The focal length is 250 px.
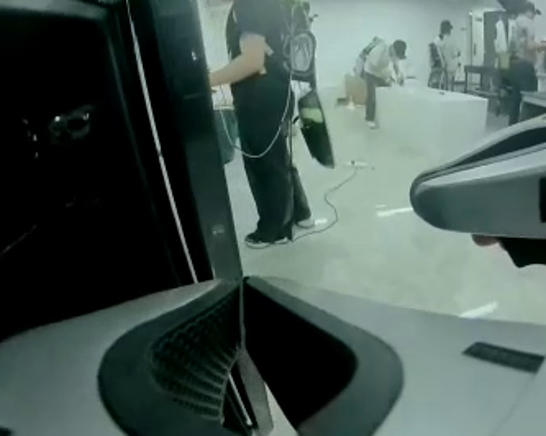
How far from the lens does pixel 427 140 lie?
2353 millimetres

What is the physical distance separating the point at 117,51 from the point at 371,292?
4.131ft

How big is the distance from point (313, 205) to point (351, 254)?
21.31 inches

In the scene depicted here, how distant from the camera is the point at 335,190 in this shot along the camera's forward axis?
195.7 cm

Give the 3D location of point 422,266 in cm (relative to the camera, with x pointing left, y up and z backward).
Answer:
(-76.8, -27.0, -124.2)

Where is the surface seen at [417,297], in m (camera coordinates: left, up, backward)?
(-0.656, -0.379, -1.094)

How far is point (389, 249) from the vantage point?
54.03 inches

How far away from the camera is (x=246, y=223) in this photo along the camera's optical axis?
1673 millimetres

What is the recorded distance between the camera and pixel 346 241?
1.460 metres

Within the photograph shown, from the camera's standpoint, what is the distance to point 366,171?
221.8 cm

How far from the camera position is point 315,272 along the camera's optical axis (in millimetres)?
1280

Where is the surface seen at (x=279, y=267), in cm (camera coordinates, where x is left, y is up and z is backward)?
(-3.6, -26.2, -132.4)

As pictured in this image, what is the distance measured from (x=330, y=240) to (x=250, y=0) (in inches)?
50.88

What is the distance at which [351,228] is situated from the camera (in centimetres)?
155.8

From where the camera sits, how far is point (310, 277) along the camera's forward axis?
125.5 centimetres

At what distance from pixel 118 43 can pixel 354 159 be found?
2531mm
